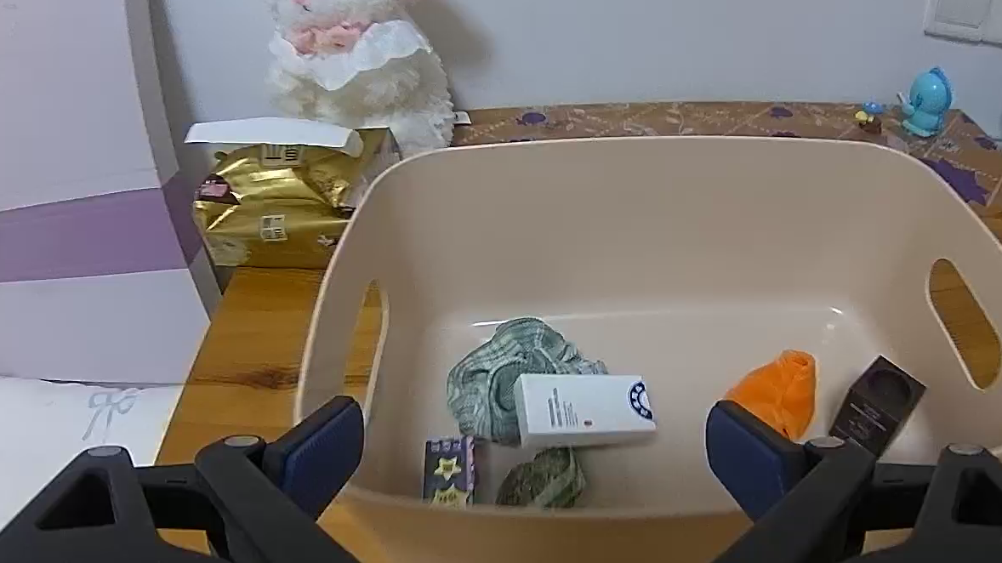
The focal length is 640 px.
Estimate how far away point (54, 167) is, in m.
0.492
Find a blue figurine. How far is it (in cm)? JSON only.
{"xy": [927, 101], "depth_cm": 52.1}
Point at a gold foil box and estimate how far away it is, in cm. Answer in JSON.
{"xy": [271, 203], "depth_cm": 40.5}
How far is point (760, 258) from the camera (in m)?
0.347
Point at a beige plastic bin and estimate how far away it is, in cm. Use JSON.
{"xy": [621, 203], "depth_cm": 32.7}
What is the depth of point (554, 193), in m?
0.324
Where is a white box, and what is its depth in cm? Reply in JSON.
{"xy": [587, 412], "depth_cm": 25.8}
